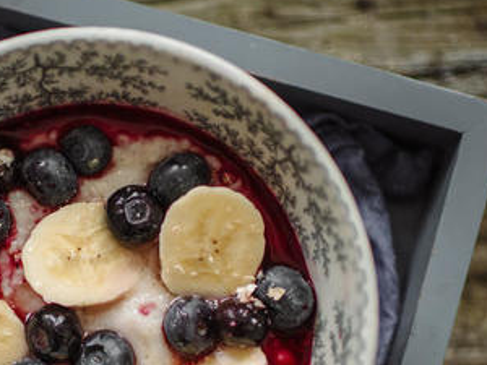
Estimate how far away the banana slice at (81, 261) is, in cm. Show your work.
Opposite edges: (20, 260), (141, 260)
Real size ~ 3.4 cm
Apparent size = 141 - 20 = 121 px
Focal length ~ 1310 px
Depth = focal length * real size / apparent size = 1310 * 3.4 / 121 = 36.8 cm
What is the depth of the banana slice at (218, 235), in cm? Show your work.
Opposite edges: (211, 186), (211, 298)
Real size ~ 3.1 cm
Apparent size = 298 - 186 = 112 px
Depth = focal length * real size / apparent size = 1310 * 3.1 / 112 = 36.3 cm
